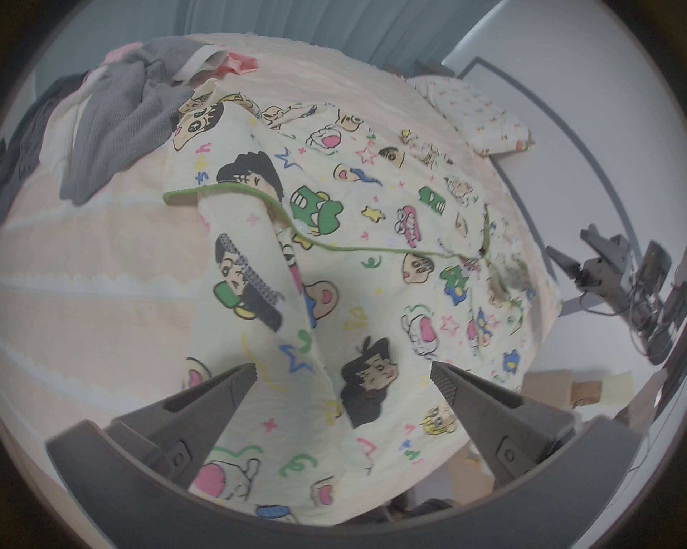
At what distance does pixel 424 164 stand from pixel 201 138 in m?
0.275

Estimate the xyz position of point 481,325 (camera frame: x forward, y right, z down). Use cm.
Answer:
(19.4, 17.4, 6.4)

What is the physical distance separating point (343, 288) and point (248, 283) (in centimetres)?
6.7

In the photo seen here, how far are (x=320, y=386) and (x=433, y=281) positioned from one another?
0.463 feet

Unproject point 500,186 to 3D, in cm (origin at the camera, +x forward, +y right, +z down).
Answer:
(57.2, 65.2, -36.1)

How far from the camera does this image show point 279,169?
144 mm

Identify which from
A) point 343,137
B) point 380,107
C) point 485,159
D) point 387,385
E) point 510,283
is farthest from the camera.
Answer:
point 485,159

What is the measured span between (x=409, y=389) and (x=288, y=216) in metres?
0.159

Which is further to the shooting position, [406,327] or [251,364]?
[406,327]

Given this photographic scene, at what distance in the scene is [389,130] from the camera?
279 millimetres

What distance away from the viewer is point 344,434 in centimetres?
9.9

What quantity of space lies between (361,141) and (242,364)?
0.267 metres

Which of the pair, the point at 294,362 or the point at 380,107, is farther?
the point at 380,107

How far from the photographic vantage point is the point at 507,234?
0.978 feet

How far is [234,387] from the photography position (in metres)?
0.070

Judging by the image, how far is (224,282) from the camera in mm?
100

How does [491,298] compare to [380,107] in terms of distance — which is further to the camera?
[380,107]

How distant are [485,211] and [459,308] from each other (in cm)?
24.3

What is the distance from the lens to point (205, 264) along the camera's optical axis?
0.341ft

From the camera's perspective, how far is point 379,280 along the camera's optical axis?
0.152 meters

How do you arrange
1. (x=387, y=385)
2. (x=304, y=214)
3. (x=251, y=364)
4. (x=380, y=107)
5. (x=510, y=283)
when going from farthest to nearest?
(x=380, y=107) > (x=510, y=283) > (x=304, y=214) > (x=387, y=385) > (x=251, y=364)

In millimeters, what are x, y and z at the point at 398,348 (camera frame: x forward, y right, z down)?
(137, 45, 59)

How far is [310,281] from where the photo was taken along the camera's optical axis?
0.426 feet
